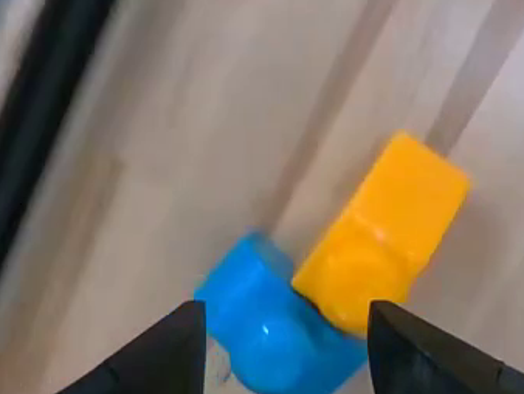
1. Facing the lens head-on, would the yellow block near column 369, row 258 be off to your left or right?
Left
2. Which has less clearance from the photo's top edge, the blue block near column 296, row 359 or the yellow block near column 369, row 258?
The yellow block
